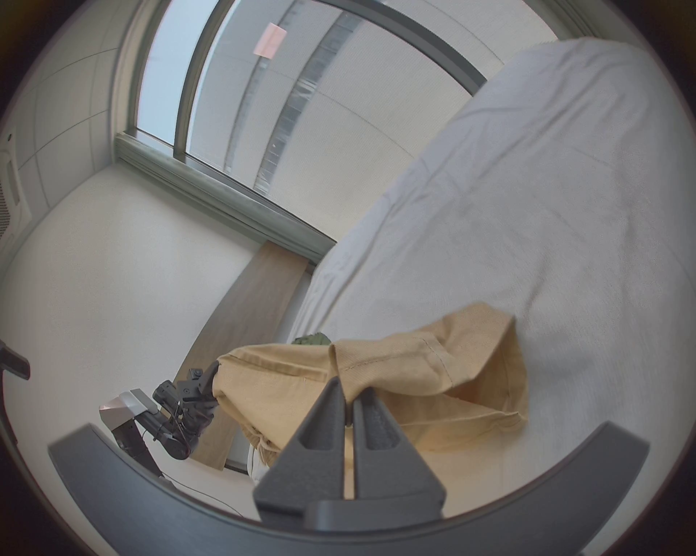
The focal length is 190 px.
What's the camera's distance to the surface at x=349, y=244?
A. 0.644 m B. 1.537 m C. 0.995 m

C

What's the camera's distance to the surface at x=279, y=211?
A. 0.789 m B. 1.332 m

B

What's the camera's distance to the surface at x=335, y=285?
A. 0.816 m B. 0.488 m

A

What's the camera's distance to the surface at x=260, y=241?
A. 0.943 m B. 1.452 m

B

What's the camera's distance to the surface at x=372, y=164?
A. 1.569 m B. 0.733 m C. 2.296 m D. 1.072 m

D

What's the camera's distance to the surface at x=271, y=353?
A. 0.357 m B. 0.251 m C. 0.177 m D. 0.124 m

B

